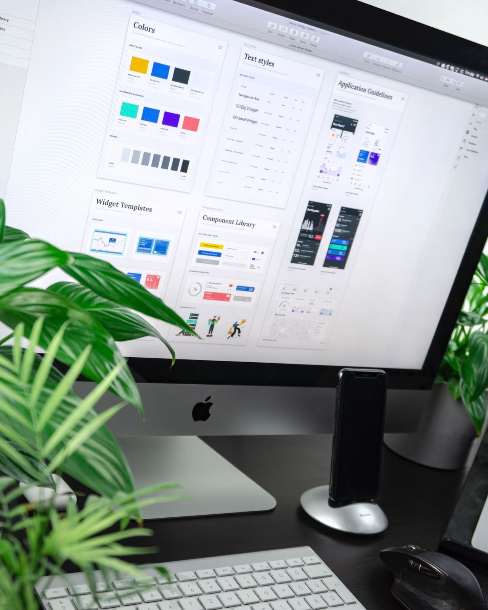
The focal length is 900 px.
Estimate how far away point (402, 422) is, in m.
1.064
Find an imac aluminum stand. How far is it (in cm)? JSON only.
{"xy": [193, 477], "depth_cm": 94.9}
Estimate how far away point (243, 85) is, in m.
0.847
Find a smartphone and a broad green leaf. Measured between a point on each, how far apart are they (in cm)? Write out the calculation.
Smartphone: pixel (358, 435), depth ≈ 96.2 cm
Broad green leaf: pixel (120, 288), depth ≈ 67.4 cm
Gap across the image ≈ 26.3 cm
Depth gap = 96.2 - 67.4 = 28.8 cm
Total distance = √(gap across the image² + depth gap²) = √(26.3² + 28.8²) = 39.0 cm
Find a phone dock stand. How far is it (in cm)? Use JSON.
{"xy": [343, 513], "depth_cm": 95.0}
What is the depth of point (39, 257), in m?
0.579
